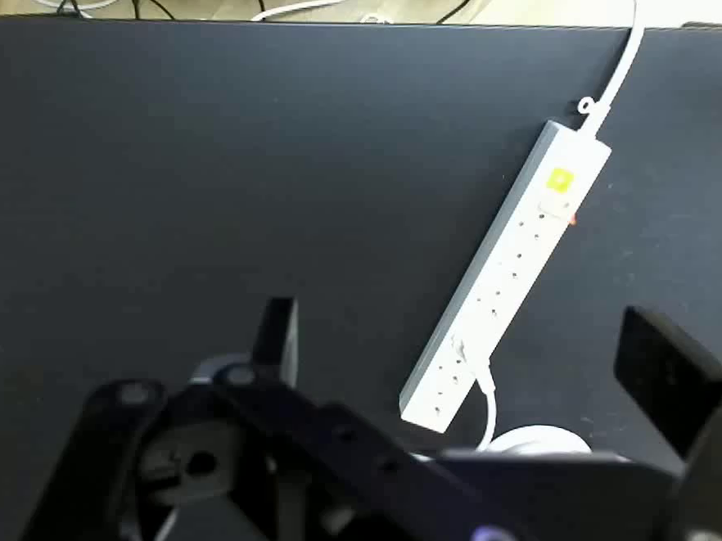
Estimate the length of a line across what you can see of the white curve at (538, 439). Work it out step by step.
Physical span ~ 10.2 cm
Opposite edges: (492, 439), (584, 439)
Apparent span = 584 - 492 = 92 px
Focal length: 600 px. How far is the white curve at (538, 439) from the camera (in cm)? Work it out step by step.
Distance from the camera = focal length * physical span / apparent span = 600 * 10.2 / 92 = 66.5 cm
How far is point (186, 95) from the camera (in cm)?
52.9
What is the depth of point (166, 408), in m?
0.107
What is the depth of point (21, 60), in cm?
52.0
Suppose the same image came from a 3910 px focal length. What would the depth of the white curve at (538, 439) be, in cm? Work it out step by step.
Distance from the camera = focal length * physical span / apparent span = 3910 * 10.2 / 92 = 433.5 cm
